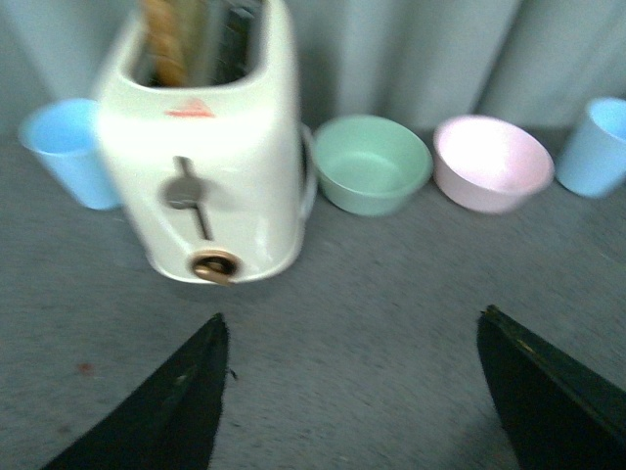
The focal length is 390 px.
The surface at <567, 158> is it farther from camera than the surface at <264, 381>? (yes/no)

Yes

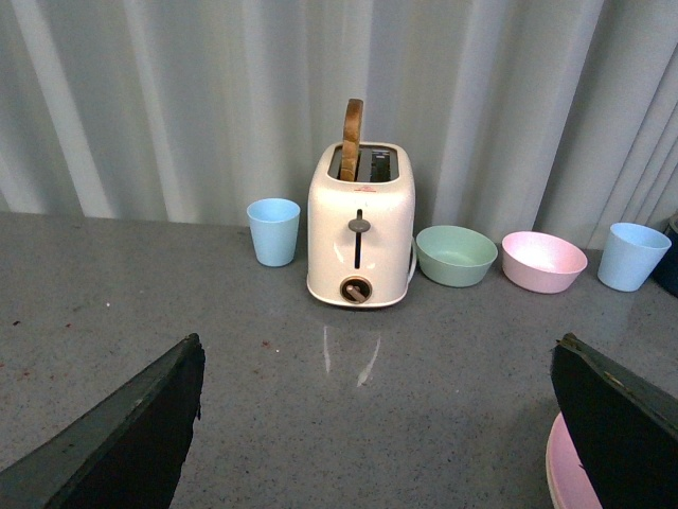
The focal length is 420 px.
The surface at <546, 123> is it farther from camera than the surface at <156, 197>? (yes/no)

No

